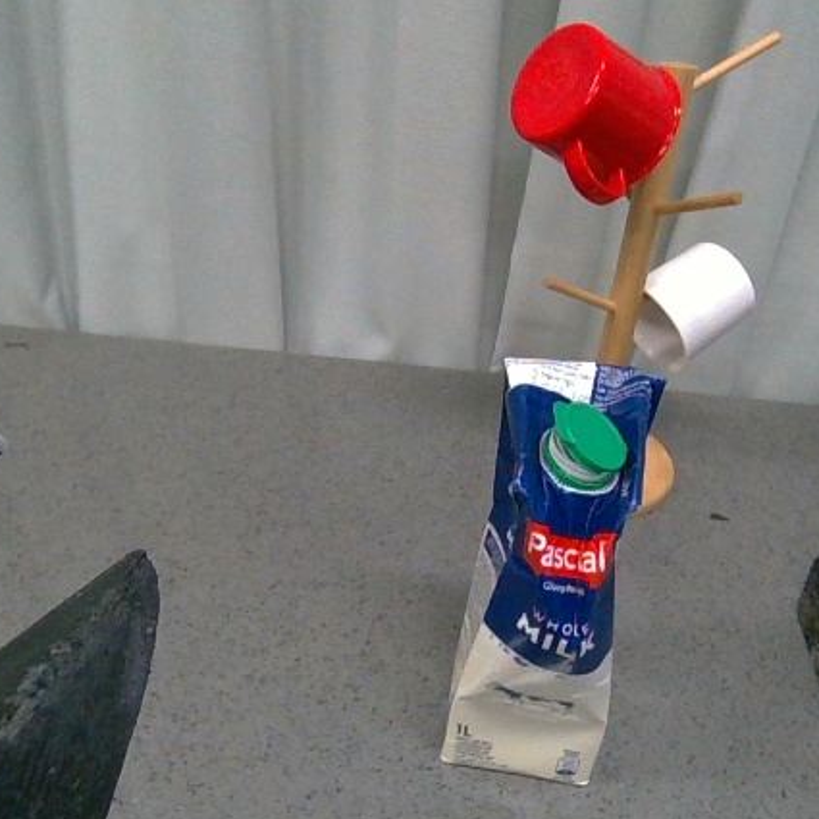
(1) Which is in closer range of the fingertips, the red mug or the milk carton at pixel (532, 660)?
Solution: The milk carton.
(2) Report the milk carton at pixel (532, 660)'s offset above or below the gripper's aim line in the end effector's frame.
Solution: Down by 16.1 cm.
